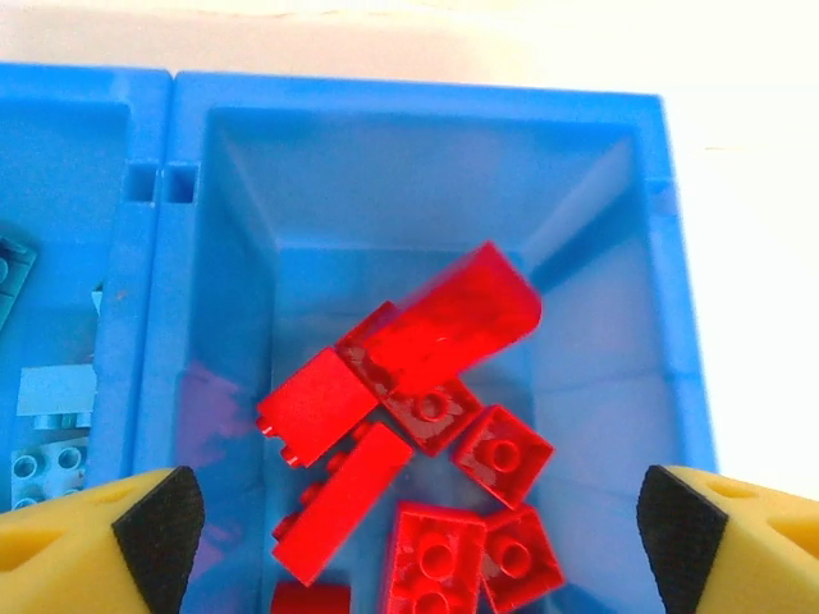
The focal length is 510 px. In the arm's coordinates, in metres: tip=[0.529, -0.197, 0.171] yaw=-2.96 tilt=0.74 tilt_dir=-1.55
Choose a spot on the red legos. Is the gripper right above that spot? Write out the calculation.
Red legos: pixel (474, 537)
Where the gripper would land: (381, 472)
Offset right in the picture: about 0.035 m
Offset up in the picture: about -0.025 m
Picture right, in the arm's axes = (cos(yaw), sin(yaw)) = (cos(-2.96), sin(-2.96)) = (-0.984, -0.181)
Picture up, in the arm's axes = (-sin(yaw), cos(yaw)) = (0.181, -0.984)
Move = offset right * picture right + offset up * picture up = 0.035 * (-0.984, -0.181) + (-0.025) * (0.181, -0.984) = (-0.039, 0.018) m
New position = tip + move = (0.529, -0.197) + (-0.039, 0.018) = (0.490, -0.179) m
Length of the move = sqrt((-0.039)^2 + 0.018^2) = 0.043 m
Lined up (within 0.02 m)? 0.043 >= 0.02, so no
